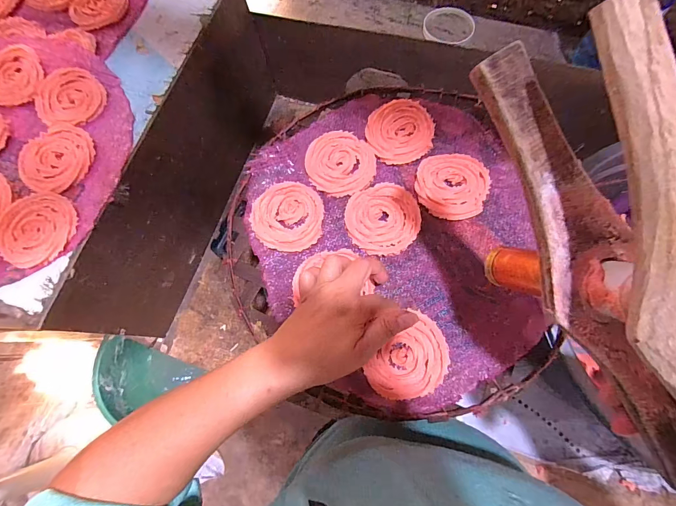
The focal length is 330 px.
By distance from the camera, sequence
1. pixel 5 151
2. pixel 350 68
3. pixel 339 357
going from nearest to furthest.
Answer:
pixel 339 357 → pixel 5 151 → pixel 350 68

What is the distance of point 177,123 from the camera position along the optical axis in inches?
17.42

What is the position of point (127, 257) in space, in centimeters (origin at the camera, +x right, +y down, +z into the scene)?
(-27.2, 0.6, 42.7)

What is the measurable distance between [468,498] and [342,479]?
0.092m

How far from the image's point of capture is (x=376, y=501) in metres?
0.233

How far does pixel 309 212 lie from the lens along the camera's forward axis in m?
0.382

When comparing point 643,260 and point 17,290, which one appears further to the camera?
point 17,290

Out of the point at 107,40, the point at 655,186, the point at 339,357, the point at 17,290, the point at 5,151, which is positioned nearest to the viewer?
the point at 655,186

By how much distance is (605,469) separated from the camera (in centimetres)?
46.1

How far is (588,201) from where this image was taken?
0.624 feet

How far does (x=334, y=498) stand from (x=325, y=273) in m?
0.167

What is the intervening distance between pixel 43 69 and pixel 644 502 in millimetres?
965

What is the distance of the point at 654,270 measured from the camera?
0.144 m

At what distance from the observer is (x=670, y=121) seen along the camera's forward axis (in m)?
0.132

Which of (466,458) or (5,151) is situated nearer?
(466,458)

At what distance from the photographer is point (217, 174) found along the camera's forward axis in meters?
0.545

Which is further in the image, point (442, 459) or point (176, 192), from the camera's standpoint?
point (176, 192)

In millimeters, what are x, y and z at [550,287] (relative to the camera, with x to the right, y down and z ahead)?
(123, 20, 194)

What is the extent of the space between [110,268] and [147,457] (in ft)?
0.829

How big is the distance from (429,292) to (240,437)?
3.722 ft

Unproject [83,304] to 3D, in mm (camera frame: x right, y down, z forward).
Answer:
(-296, 59, 384)

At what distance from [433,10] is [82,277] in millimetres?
679

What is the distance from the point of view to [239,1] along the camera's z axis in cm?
47.7
